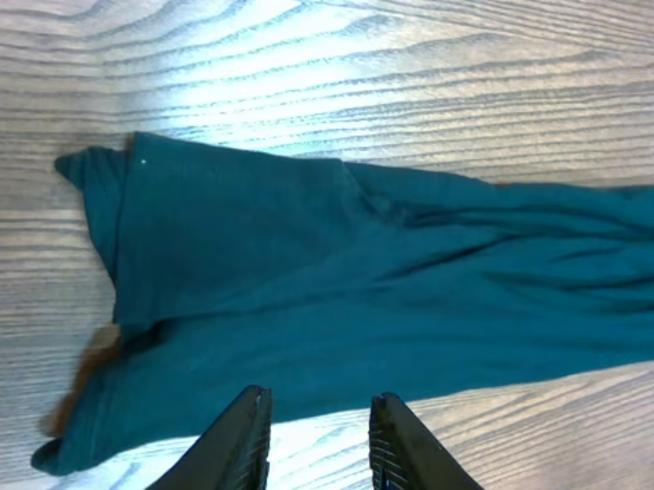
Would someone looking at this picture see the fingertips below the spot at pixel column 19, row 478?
no

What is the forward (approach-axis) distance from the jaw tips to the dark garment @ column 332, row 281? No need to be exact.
0.18 m

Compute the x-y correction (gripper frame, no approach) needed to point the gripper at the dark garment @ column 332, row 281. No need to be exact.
right 0.01 m, down 0.07 m

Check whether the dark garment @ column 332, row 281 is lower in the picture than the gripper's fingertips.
no

